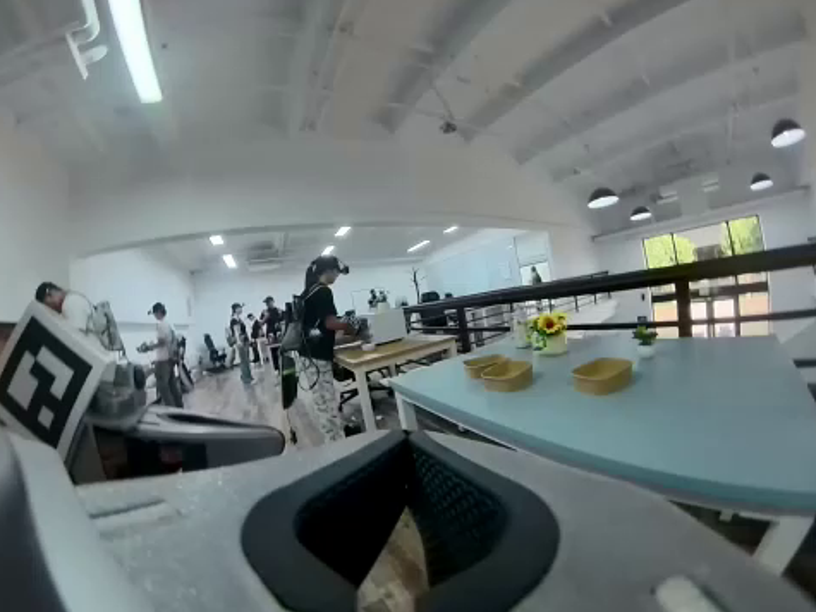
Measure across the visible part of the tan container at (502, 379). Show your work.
Actual size ≈ 15.5 cm
Edge pixels: (481, 375), (531, 375)
Apparent size = 531 - 481 = 50 px
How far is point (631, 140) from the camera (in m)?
3.274
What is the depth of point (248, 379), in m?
4.518
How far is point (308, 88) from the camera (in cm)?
221.0
